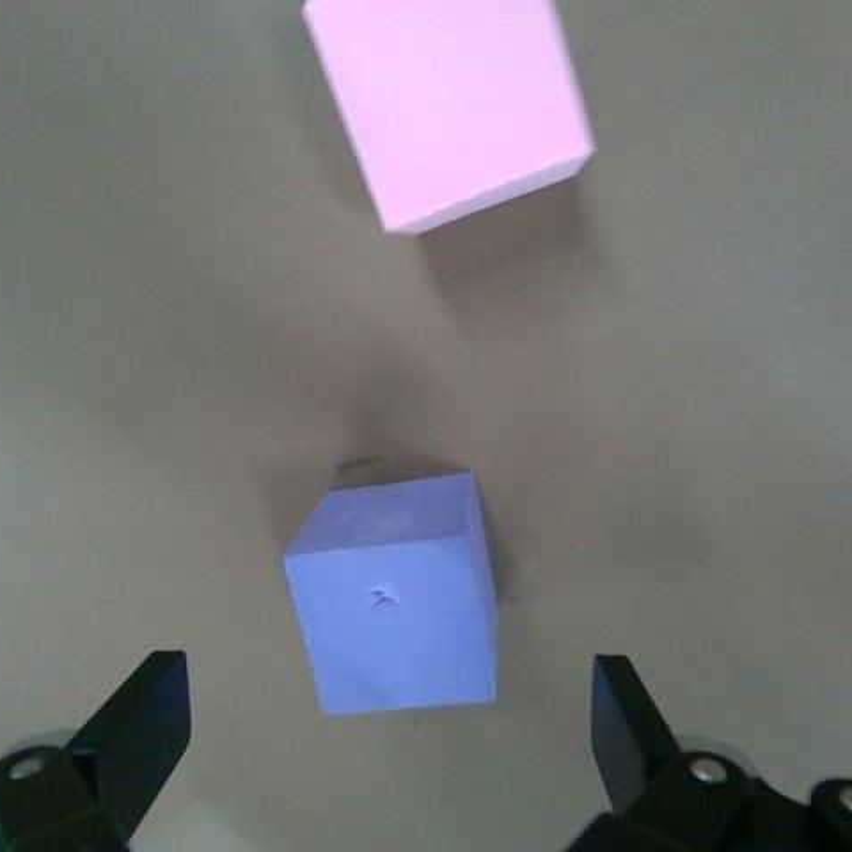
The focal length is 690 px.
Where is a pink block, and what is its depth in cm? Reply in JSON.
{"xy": [446, 107], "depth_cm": 17.9}
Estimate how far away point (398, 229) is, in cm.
19.8
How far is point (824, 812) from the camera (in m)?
0.094
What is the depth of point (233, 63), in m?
0.235
